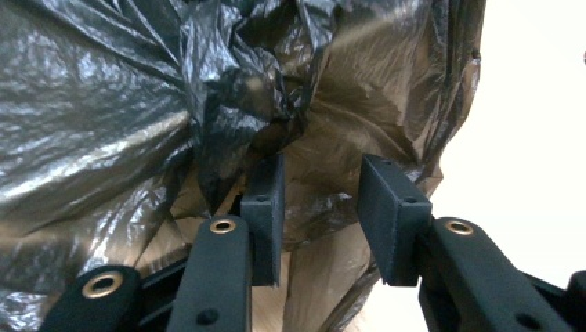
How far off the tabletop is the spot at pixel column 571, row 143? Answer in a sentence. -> Measured up from the tabletop, the spot at pixel column 571, row 143 is at 0.0cm.
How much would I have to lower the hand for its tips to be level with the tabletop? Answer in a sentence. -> The fingertips are 8.7cm off the tabletop.
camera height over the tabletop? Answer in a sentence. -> The lens's height over the tabletop is 19.2cm.
